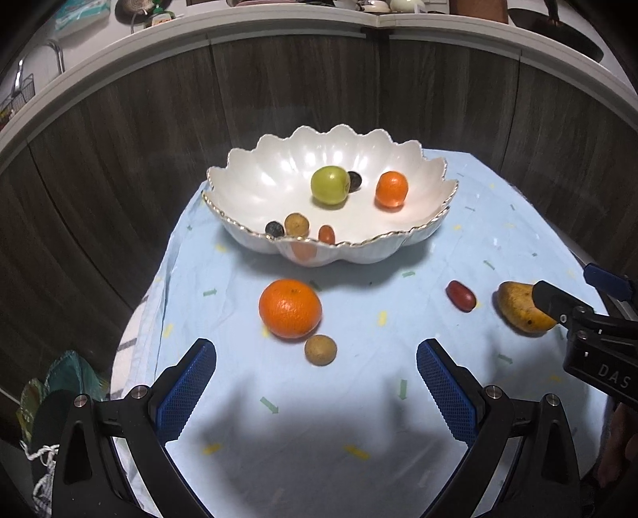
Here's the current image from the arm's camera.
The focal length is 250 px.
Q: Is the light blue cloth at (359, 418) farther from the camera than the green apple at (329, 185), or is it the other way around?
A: The green apple
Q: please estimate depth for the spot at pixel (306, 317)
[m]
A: Approx. 0.169 m
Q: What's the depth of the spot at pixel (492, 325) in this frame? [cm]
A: Approx. 17.6 cm
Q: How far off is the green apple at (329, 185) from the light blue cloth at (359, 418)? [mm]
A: Approx. 233 mm
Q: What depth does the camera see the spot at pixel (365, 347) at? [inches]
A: Approx. 7.1 in
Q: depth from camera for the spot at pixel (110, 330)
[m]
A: Approx. 0.481 m
